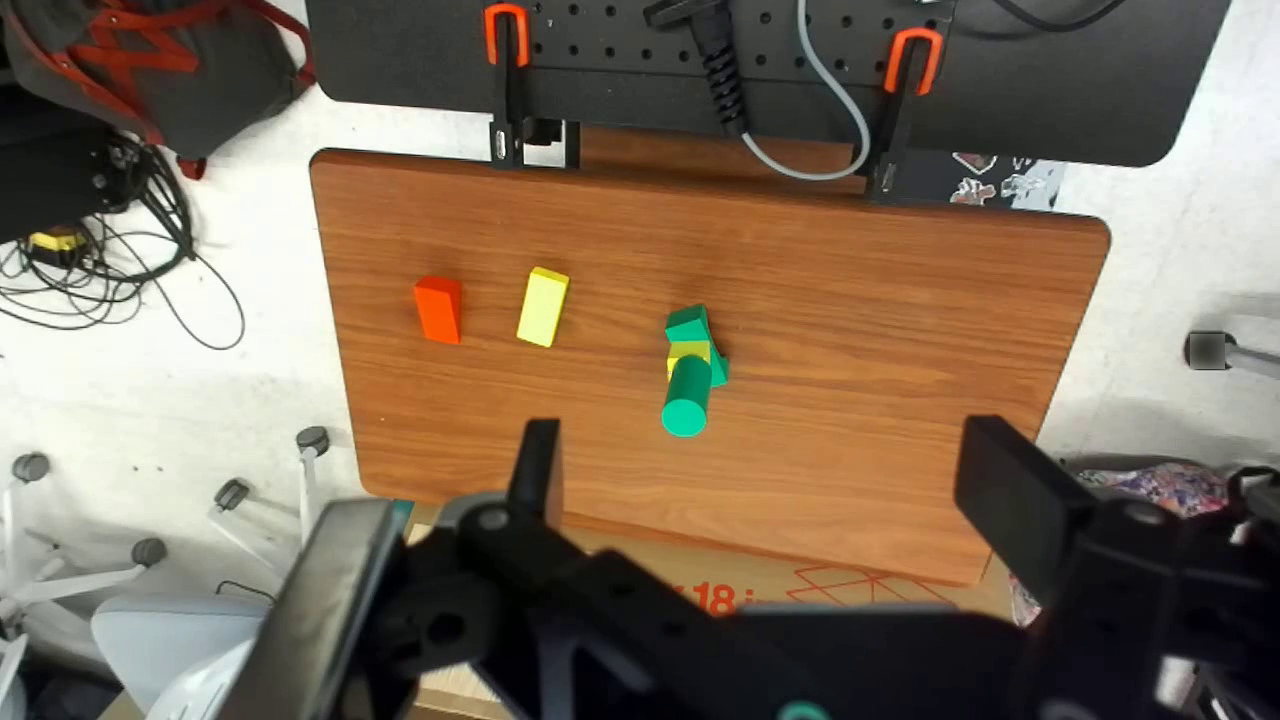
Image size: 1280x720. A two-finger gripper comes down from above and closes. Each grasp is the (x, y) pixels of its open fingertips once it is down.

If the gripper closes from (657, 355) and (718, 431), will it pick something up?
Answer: Yes

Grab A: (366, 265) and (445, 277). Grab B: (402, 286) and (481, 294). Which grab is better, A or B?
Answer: B

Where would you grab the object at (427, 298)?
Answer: [[400, 305], [487, 311]]

